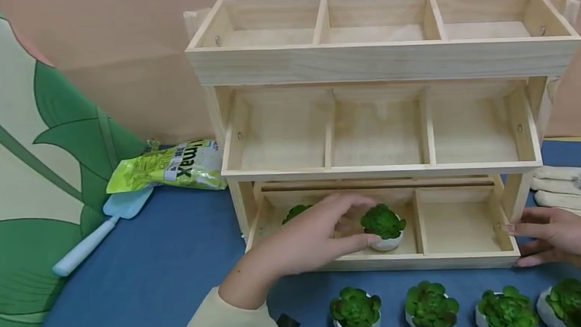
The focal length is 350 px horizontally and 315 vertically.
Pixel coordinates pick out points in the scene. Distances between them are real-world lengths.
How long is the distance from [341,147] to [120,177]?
0.433 meters

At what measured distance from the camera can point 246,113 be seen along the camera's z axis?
1.731 ft

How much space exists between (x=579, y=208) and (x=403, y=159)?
350 mm

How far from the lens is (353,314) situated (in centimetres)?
47.0

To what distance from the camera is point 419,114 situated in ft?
1.563

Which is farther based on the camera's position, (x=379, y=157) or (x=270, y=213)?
(x=270, y=213)

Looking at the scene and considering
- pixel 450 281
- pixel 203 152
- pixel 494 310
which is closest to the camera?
pixel 494 310

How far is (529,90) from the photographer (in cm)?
41.1

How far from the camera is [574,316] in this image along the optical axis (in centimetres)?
40.3

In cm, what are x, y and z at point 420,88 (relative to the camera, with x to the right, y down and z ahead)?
(17.6, -11.2, 45.1)

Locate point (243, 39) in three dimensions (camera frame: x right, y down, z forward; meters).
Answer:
(-0.061, -0.182, 0.469)

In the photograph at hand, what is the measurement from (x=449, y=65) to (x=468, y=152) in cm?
16.0

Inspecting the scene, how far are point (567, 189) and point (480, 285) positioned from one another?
25.8 centimetres

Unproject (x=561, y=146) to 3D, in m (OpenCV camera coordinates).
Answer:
(0.549, -0.034, 0.637)

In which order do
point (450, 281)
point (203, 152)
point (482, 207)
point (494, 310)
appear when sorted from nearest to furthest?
point (494, 310) → point (450, 281) → point (482, 207) → point (203, 152)

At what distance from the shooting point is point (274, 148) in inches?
20.44

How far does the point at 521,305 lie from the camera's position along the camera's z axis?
425mm

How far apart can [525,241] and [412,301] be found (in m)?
0.227

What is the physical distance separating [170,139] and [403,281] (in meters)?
0.554

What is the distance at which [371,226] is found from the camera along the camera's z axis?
53.7 cm

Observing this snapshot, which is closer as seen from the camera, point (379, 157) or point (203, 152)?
point (379, 157)

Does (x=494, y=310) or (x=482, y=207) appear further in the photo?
(x=482, y=207)

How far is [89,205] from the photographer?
694 millimetres
